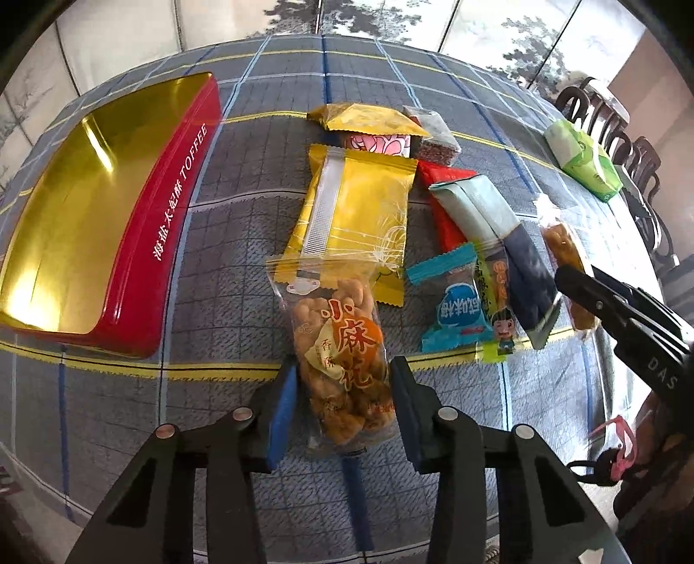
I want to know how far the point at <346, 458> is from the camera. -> 0.114 meters.
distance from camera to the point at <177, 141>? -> Somewhere near 0.123 meters.
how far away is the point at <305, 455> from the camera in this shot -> The point at <305, 455> sits about 0.111 meters away.
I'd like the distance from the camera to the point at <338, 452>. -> That's 0.109 meters.
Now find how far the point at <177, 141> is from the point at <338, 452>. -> The distance is about 0.199 meters.
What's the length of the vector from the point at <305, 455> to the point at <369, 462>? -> Straight line: 0.033 meters.
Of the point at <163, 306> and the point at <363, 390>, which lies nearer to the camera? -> I'd say the point at <363, 390>.
